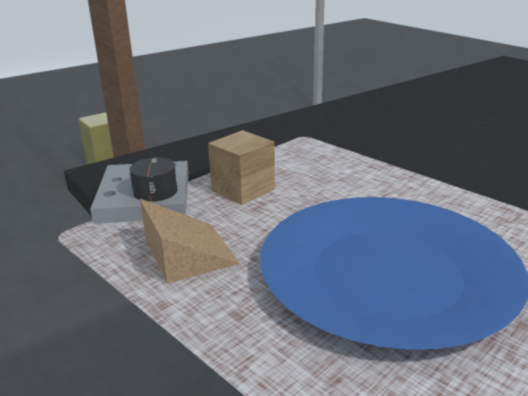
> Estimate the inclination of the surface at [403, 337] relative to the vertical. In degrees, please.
73 deg
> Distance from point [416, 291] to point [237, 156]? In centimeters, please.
22.3 centimeters
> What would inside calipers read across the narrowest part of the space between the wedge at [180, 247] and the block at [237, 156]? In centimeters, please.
4.8 centimeters
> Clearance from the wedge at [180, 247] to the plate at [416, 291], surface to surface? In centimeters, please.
2.7 centimeters
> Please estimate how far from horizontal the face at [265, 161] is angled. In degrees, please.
90 deg
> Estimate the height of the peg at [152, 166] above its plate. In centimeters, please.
2.9 centimeters
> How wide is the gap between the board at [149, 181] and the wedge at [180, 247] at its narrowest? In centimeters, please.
2.4 centimeters
